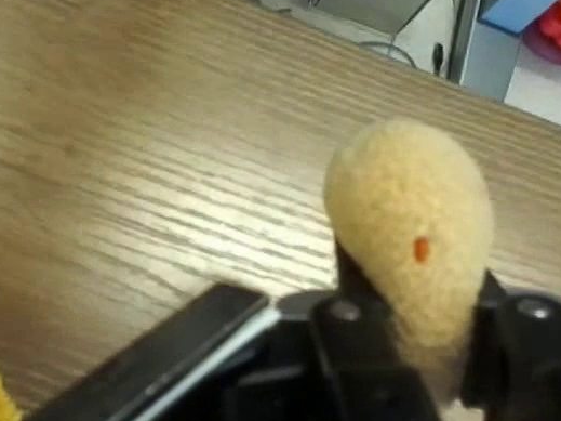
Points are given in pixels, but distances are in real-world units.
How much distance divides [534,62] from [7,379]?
0.943 m

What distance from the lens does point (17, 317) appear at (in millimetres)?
191

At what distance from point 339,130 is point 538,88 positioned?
0.850m

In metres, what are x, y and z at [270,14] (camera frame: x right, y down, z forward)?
(-0.003, -0.058, 0.234)

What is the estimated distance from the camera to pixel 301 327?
0.129m

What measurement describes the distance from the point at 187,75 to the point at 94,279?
0.062 m

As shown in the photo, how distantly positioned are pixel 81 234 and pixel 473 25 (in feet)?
2.651

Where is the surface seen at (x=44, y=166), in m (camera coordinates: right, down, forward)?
(-0.060, -0.011, 0.203)

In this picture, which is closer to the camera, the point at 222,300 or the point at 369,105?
the point at 222,300

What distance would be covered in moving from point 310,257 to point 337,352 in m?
0.104

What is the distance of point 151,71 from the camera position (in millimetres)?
217

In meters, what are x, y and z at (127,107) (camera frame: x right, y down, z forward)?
(-0.041, -0.028, 0.212)

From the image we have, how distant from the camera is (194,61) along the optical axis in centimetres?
22.1

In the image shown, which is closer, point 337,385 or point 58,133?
point 337,385

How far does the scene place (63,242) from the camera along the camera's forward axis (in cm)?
19.9

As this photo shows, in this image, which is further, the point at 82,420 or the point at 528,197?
the point at 528,197

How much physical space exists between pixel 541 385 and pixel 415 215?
1.60 inches

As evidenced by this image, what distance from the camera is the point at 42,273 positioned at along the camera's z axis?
196 millimetres

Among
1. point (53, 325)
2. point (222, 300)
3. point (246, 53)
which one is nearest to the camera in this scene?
point (222, 300)

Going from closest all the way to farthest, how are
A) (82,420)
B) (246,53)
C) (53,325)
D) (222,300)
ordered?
1. (82,420)
2. (222,300)
3. (53,325)
4. (246,53)

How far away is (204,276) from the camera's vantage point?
0.208 m

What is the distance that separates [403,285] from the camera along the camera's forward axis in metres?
0.139

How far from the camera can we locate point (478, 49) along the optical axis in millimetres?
917
